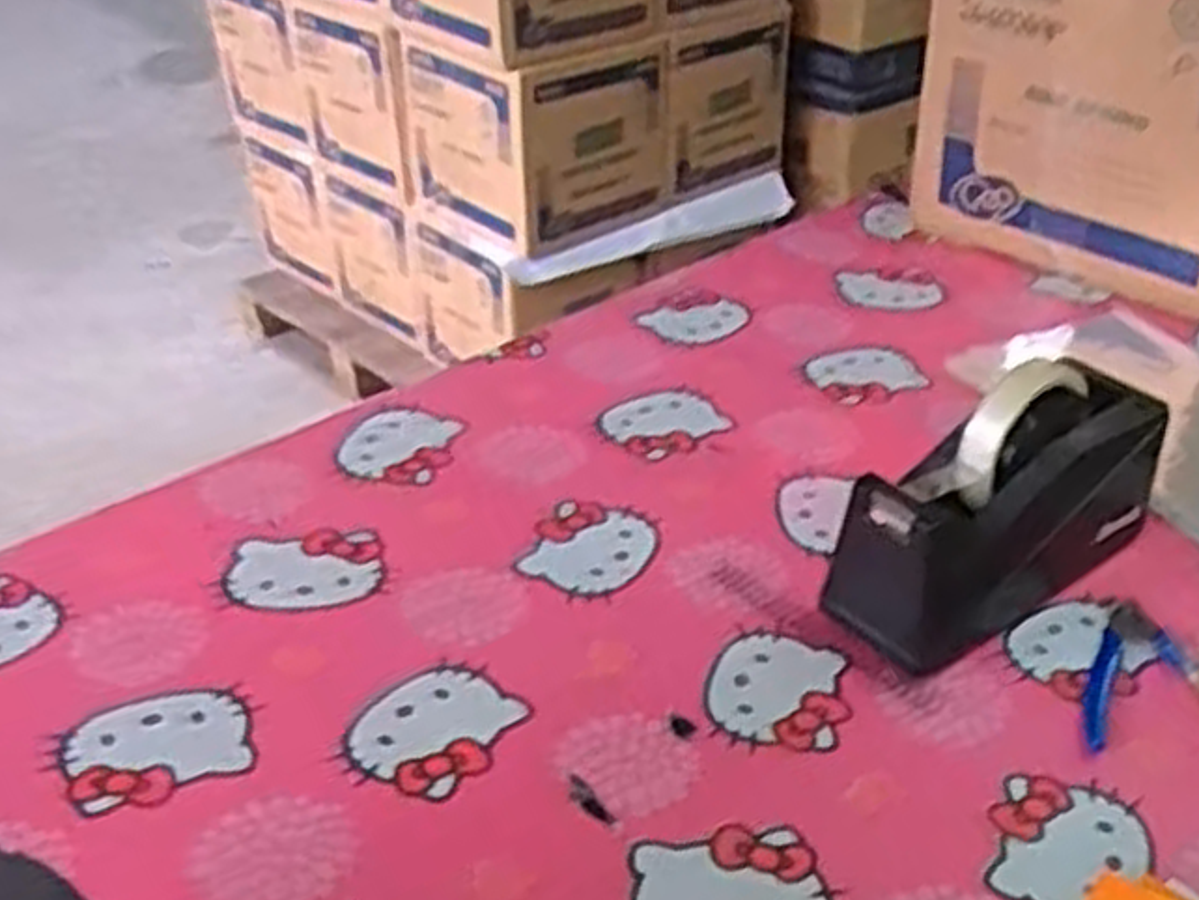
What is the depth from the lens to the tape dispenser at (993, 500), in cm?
71.4
